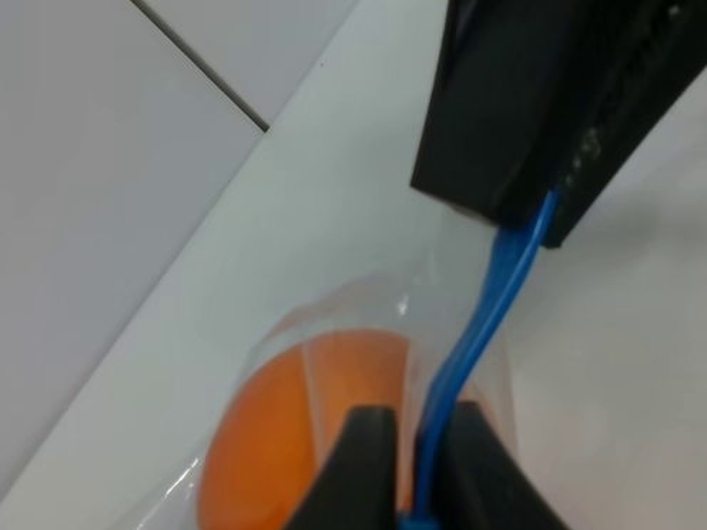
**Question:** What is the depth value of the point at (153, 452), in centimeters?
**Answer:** About 40.6 cm.

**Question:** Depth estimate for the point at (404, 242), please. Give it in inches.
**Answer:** 15.4 in or so.

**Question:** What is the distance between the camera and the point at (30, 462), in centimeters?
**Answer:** It's about 46.3 cm away.

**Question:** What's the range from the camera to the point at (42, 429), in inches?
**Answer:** Roughly 18.1 in from the viewpoint.

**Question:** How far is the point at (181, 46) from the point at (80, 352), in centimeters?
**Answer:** I get 17.3 cm.

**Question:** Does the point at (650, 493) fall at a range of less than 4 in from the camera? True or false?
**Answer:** False.

